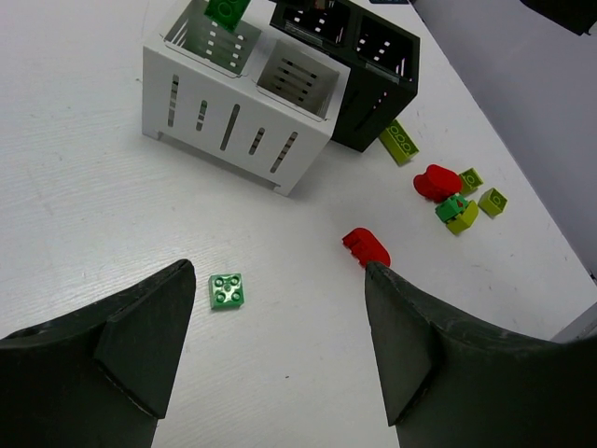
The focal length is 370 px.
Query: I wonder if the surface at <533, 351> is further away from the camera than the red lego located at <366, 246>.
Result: no
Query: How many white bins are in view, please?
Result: Just one.
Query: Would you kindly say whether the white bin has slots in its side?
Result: Yes, the white bin has slots in its side.
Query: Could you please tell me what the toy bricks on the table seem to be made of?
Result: They seem to be made of plastic.
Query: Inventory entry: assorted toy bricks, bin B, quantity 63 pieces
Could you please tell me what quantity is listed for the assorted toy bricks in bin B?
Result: 63 pieces
